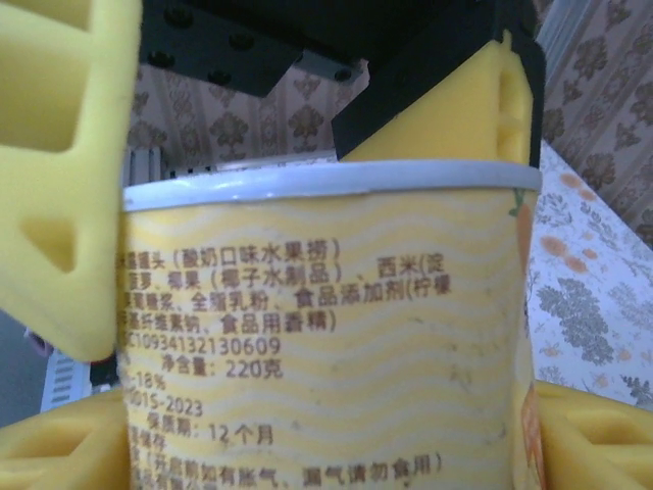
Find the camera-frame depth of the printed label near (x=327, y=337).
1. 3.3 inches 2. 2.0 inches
2. 2.0 inches
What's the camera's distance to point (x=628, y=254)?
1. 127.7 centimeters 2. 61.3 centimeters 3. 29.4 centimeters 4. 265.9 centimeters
2. 61.3 centimeters
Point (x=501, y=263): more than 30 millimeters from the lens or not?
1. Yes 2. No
1. Yes
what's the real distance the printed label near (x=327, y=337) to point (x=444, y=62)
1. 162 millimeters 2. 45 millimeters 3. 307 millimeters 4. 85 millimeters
4. 85 millimeters
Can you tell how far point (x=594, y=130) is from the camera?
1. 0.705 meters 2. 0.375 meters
1. 0.705 meters
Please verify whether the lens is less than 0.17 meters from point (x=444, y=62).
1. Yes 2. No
1. Yes
